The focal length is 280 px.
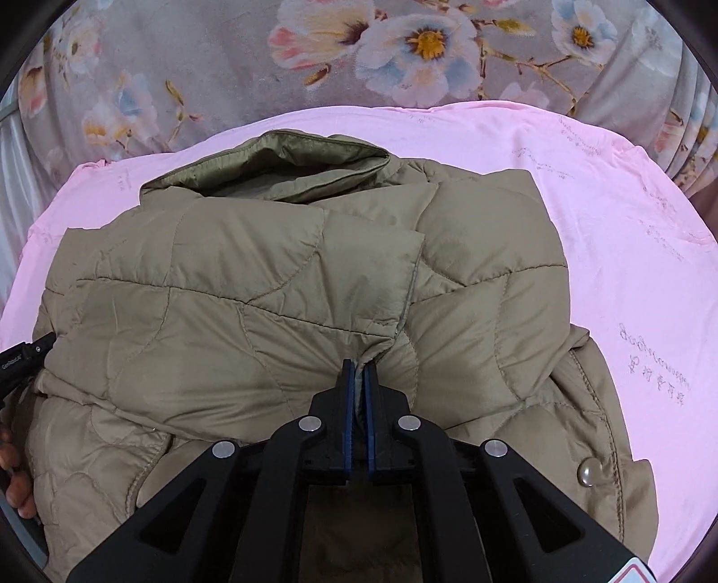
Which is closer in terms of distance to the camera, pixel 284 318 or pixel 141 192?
pixel 284 318

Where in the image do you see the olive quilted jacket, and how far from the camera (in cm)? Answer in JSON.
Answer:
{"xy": [216, 323], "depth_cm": 11.5}

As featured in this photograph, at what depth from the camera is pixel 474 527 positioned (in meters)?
0.038

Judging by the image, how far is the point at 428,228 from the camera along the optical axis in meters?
0.147

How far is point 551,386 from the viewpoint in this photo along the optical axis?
0.094 m

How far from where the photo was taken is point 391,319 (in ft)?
0.388

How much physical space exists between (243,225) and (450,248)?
10.7 cm

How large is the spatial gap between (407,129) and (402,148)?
0.227 ft

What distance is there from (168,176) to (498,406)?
1.148 ft

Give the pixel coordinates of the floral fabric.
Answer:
[404, 50]

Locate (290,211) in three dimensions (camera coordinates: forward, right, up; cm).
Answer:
(14.0, -3.7, 4.8)

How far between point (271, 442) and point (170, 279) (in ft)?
0.347

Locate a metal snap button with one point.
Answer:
[589,472]

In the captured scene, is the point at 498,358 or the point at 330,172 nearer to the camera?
the point at 498,358

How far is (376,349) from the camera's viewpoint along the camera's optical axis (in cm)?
11.3

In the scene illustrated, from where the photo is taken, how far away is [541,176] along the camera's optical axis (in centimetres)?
25.3

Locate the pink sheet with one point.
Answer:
(628, 278)

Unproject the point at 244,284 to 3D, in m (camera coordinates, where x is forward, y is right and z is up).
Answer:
(0.121, -0.054, 0.007)

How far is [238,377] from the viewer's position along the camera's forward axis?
10.6 cm

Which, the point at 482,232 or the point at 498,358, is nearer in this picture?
the point at 498,358

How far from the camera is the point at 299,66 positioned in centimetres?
33.2
